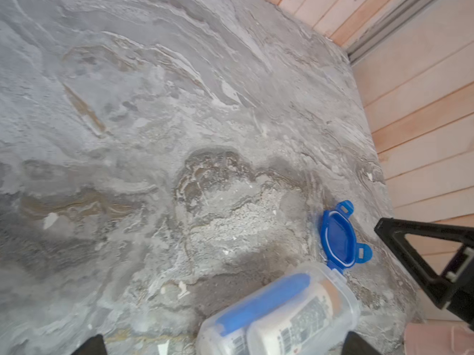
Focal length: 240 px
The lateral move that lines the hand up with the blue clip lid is 19.2 centimetres right.
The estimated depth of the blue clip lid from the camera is 37.0 centimetres.
